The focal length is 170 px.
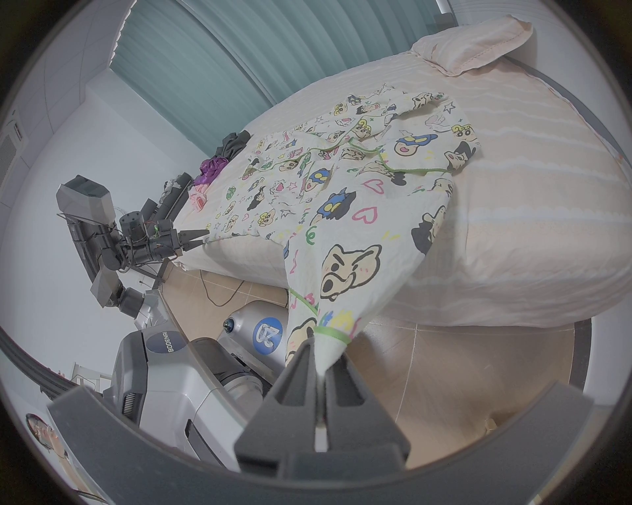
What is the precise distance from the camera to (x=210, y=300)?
1065mm

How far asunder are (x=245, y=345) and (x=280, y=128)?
0.795m

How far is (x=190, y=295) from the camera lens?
50.33 inches

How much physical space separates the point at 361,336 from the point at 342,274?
1.704 feet

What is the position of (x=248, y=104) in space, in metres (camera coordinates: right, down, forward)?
(-0.740, -1.623, 1.411)

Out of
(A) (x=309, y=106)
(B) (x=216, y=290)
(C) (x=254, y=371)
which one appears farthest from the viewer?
(B) (x=216, y=290)

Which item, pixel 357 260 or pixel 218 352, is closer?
pixel 357 260

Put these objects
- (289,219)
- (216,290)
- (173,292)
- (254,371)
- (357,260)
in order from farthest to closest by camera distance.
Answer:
(173,292)
(216,290)
(254,371)
(289,219)
(357,260)

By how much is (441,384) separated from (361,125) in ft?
2.206

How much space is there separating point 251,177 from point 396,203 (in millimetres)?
431

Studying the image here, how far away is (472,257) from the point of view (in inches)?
5.19

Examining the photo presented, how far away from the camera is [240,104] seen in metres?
1.417

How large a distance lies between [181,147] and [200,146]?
0.299 metres

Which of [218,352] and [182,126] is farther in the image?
[182,126]

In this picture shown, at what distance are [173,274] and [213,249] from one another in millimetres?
2122

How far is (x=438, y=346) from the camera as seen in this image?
1.275 feet

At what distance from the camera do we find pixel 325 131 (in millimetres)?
361

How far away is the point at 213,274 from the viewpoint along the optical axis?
1.194 metres

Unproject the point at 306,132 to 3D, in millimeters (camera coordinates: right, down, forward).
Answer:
(-25, -322, 398)

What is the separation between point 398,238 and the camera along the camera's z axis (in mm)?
96

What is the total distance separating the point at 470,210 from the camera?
0.135m

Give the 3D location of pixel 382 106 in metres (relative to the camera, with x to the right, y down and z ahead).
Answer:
(0.145, -0.318, 0.282)

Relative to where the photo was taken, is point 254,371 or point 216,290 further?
point 216,290
